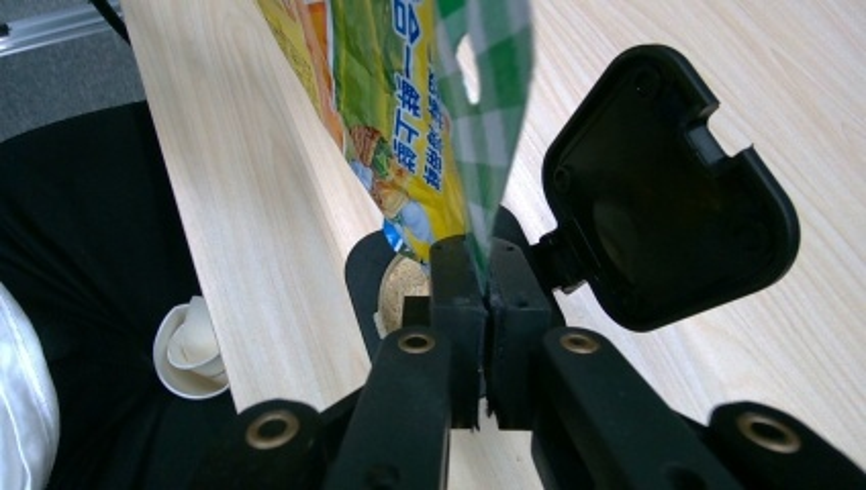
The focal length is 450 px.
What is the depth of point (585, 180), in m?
0.157
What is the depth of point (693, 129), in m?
0.112
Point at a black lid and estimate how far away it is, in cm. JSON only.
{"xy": [677, 231], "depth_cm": 12.4}
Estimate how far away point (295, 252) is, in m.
0.263
